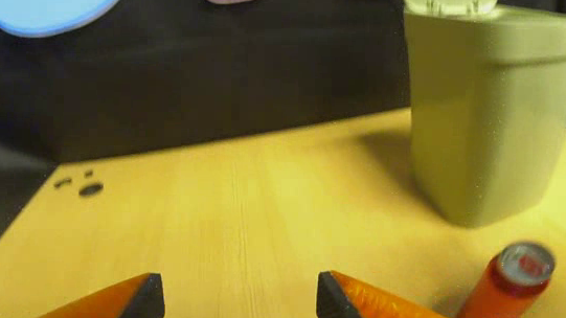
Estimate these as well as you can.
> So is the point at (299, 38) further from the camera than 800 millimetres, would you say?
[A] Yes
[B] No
B
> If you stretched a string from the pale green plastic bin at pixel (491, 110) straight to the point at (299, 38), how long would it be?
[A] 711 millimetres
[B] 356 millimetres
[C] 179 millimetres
B
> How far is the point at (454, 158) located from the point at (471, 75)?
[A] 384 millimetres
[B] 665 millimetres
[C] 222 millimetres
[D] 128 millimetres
D
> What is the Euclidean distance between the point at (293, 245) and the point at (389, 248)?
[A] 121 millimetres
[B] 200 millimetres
A
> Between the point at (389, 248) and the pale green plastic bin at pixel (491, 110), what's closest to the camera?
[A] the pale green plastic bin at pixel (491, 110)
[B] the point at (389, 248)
A
